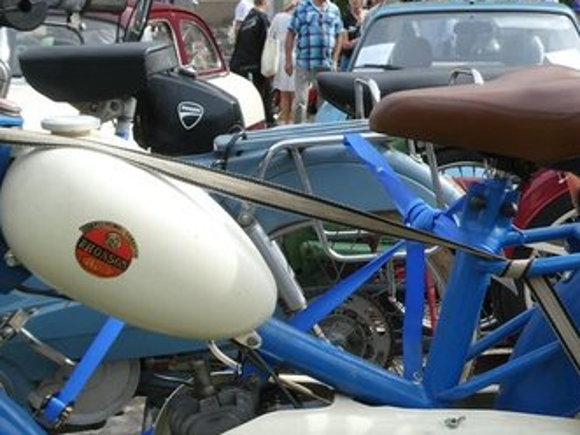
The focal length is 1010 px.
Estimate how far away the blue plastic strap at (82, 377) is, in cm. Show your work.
Opposite edges: (119, 320), (44, 425)
Real span ≈ 30.0 cm
Span in the image = √((119 − 44)² + (425 − 320)²) = 129 px
Distance from the camera = focal length × real span ÷ span in the image = 1010 × 30.0 ÷ 129 = 234.9 cm
